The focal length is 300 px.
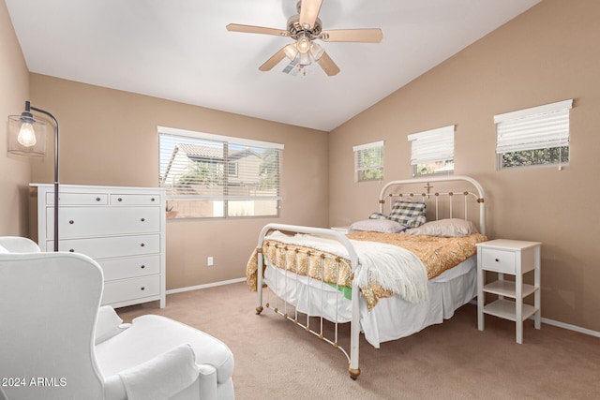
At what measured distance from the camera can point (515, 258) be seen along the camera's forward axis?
250 centimetres

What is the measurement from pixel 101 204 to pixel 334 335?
250 cm

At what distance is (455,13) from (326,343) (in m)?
3.31

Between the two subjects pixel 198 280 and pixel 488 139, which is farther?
pixel 198 280

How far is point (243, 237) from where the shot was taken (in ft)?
14.5

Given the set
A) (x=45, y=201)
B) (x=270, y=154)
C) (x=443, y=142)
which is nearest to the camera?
(x=45, y=201)

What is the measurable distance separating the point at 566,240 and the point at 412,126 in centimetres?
210

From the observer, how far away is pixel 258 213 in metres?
4.61

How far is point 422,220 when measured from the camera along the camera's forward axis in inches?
139

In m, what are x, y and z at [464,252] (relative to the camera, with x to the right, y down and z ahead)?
(1.48, 0.47, 2.69)

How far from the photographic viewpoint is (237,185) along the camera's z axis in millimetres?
4367

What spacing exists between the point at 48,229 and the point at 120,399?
244cm

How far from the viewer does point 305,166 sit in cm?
507

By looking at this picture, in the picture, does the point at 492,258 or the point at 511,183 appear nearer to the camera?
the point at 492,258

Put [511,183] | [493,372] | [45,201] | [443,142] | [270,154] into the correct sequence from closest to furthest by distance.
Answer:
[493,372]
[45,201]
[511,183]
[443,142]
[270,154]

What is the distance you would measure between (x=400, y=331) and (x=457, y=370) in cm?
45

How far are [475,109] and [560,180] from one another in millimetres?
1131

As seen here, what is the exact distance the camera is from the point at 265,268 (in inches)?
119

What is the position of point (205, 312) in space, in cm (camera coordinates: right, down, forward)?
(-99, 118, 313)

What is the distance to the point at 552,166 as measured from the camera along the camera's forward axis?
2.88 meters

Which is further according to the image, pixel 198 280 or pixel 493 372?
pixel 198 280

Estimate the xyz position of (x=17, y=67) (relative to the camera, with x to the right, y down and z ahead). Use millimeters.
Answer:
(-2348, -1098, 2482)

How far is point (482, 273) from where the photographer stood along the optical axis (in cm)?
274
